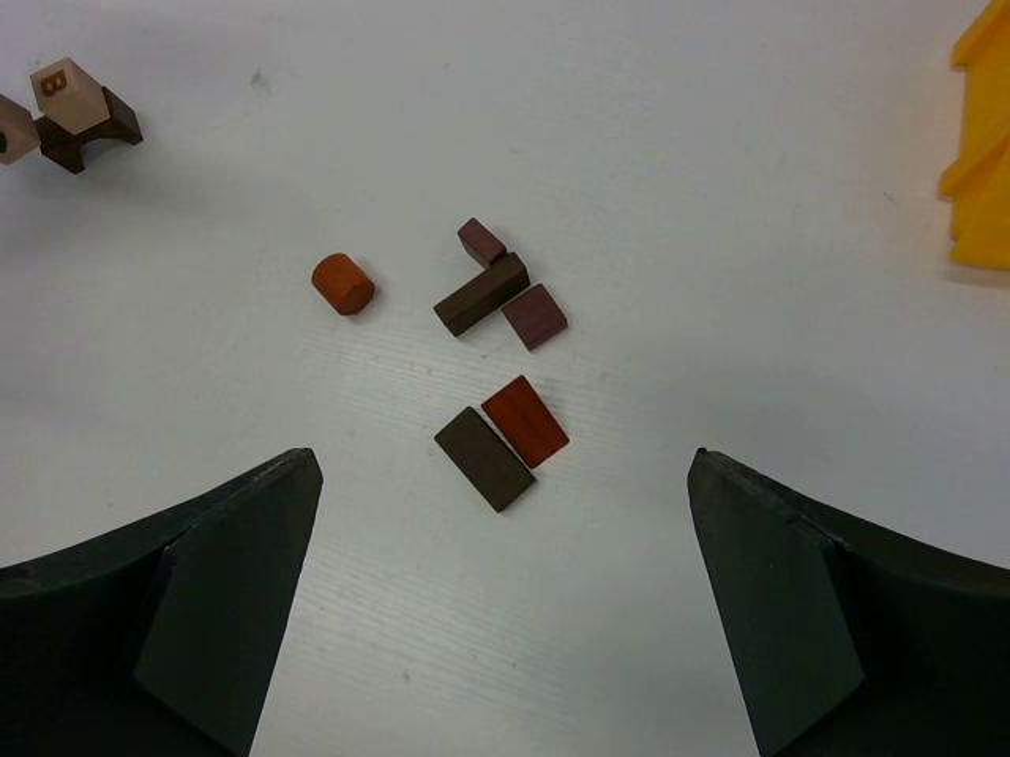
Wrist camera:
Shove the tower toward the dark bar: does it go left or right in this picture?
right
In which direction, rightward or leftward from the camera, would a sideways sweep of the dark brown slab near <483, 459> bring it into contact with the tower?
leftward
Moving the red cylinder near <343, 284> away from the photo's centre by pushing: which side is the pusher on, right or left?
right
Claim one: the red cylinder near <343, 284> sits left of the red slab near <524, 421>. Claim two: the red cylinder near <343, 284> sits right of the red slab near <524, 421>. Which claim is true, the first claim or the second claim?
the first claim
